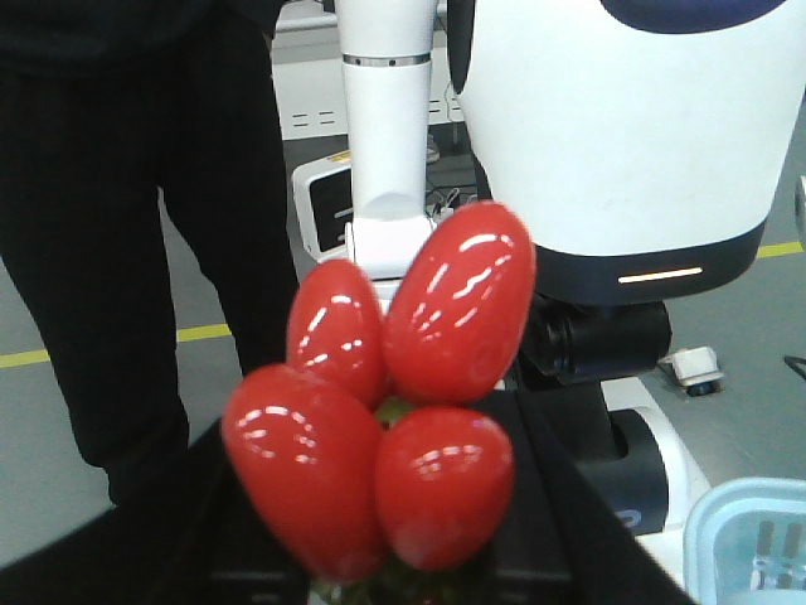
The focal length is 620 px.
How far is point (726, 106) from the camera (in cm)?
50.1
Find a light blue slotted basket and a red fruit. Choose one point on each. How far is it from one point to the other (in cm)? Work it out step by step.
Light blue slotted basket: pixel (746, 528), depth ≈ 39.5 cm
Red fruit: pixel (300, 437), depth ≈ 7.5 cm
Offset across the image ≈ 27.6 cm
Depth offset = 39.5 - 7.5 = 32.0 cm
Total distance = sqrt(offset across the image^2 + depth offset^2) = sqrt(27.6^2 + 32.0^2) = 42.3 cm
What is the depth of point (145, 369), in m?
0.942
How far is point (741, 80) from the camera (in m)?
0.492
